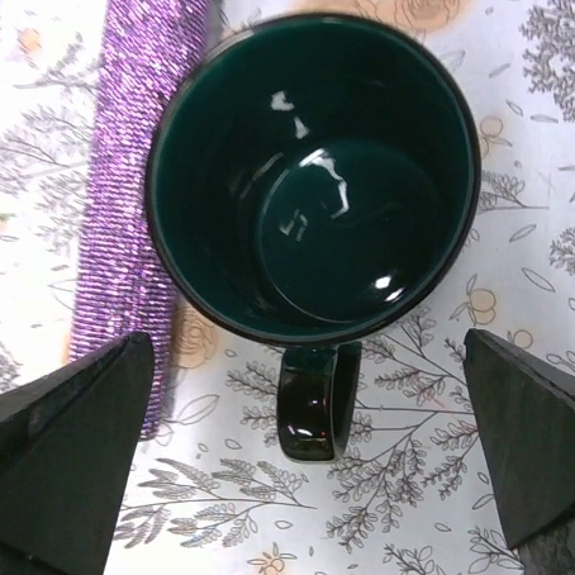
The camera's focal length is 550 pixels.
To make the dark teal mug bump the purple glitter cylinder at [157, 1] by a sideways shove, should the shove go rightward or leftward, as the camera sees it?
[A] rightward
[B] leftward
[B] leftward
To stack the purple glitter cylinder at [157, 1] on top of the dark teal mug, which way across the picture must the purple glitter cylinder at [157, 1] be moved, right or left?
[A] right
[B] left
[A] right
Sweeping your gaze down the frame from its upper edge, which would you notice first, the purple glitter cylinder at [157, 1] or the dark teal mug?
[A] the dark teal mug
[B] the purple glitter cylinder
[B] the purple glitter cylinder
